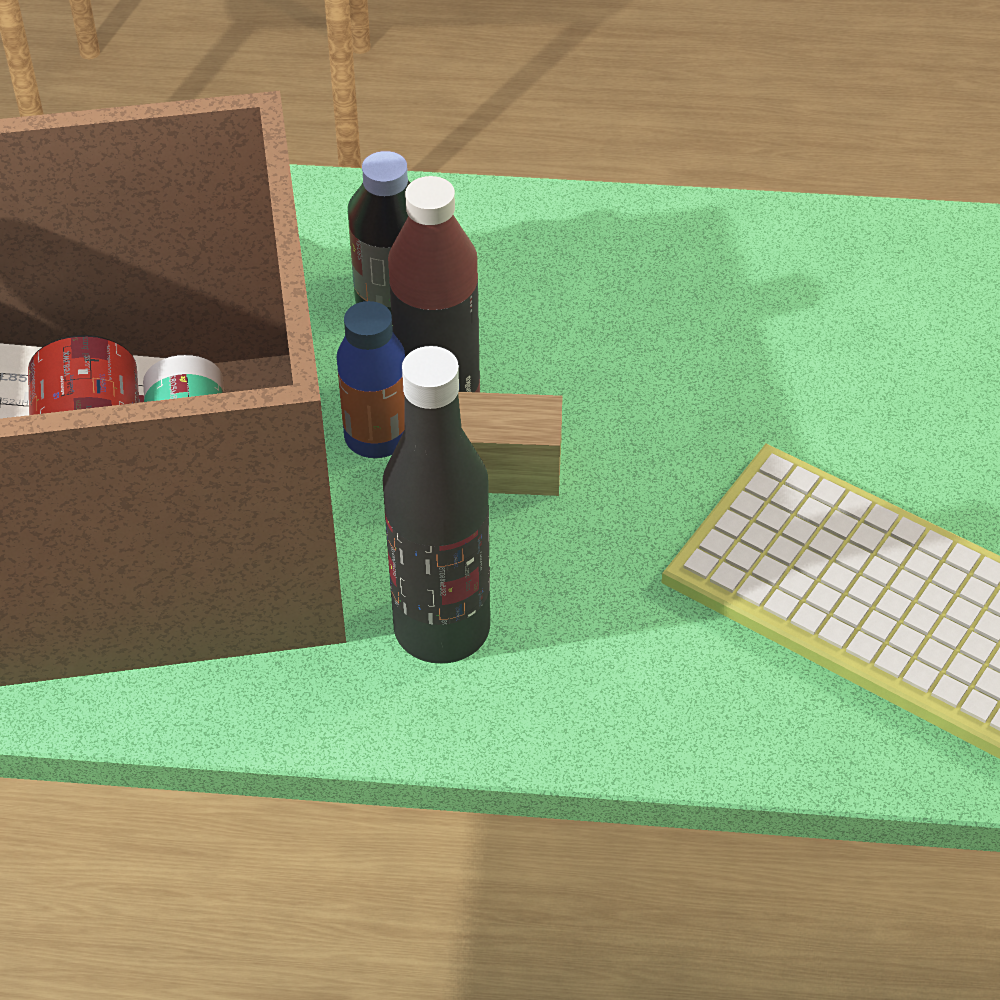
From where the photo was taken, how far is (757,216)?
1517 millimetres

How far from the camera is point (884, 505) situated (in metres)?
1.32

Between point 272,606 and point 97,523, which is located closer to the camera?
point 97,523

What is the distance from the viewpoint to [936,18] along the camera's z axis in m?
2.95

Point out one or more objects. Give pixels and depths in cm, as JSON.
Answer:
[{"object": "block", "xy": [515, 439], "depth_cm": 131.3}]

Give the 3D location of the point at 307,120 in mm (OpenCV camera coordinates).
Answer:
(-262, -516, 2818)

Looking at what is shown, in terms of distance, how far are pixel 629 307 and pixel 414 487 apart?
0.36m

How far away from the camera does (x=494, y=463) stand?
132.6cm

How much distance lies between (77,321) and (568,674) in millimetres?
408

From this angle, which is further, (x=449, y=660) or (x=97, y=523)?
(x=449, y=660)

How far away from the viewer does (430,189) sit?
4.163 feet

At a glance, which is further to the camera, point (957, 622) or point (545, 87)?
point (545, 87)

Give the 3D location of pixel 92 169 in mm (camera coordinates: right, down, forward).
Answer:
(-251, -203, 1276)

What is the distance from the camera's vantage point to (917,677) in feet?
4.05

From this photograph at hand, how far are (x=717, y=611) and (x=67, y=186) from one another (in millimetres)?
481

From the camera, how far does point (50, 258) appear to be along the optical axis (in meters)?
1.33

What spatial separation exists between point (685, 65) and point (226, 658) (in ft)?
5.97

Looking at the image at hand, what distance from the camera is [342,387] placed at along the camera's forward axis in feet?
4.37
